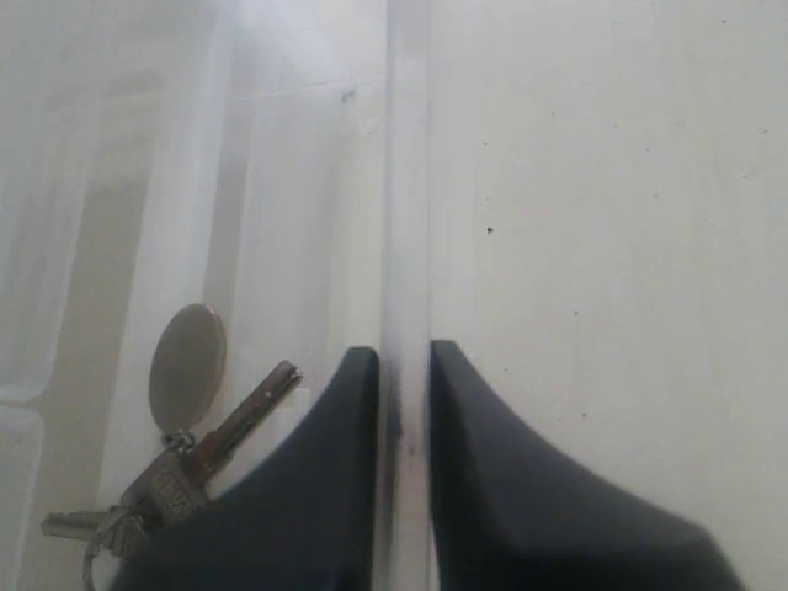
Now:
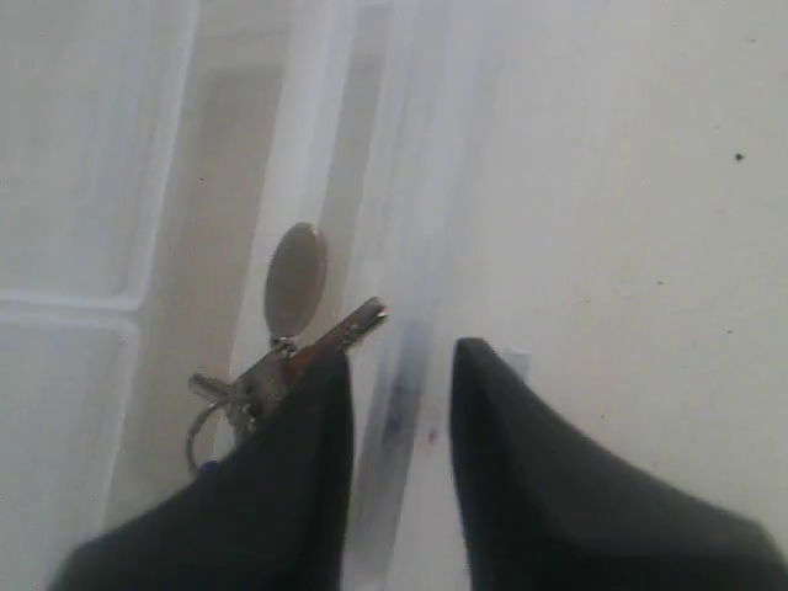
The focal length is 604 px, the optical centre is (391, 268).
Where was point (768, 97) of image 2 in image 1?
[478, 175]
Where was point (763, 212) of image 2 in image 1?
[490, 260]
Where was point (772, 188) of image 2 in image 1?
[493, 241]
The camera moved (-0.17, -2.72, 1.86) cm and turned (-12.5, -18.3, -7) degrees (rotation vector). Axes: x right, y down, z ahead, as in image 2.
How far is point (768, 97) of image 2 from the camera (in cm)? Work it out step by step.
Match in image 1: (478, 175)
Lens distortion: small
With the camera's turn undone = (478, 175) rotated by (12.5, 18.3, 7) degrees = (728, 40)
Shift in y = 40 - 97 = -57 px
Pixels from centre = 40 - 268 = -228 px
Depth = (focal length * move down - pixels from centre * move ahead) / shift = (604 * (-2.72) - (-228) * 1.86) / (-57) = (-1642.88 - (-424.08)) / (-57) = -1218.8 / (-57) = 21.4 cm
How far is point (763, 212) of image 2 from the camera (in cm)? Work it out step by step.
Match in image 1: (490, 260)
Lens distortion: small
With the camera's turn undone = (490, 260) rotated by (12.5, 18.3, 7) degrees = (722, 143)
Shift in y = 143 - 212 = -69 px
Pixels from centre = 143 - 268 = -125 px
Depth = (focal length * move down - pixels from centre * move ahead) / shift = (604 * (-2.72) - (-125) * 1.86) / (-69) = (-1642.88 - (-232.5)) / (-69) = -1410.38 / (-69) = 20.4 cm
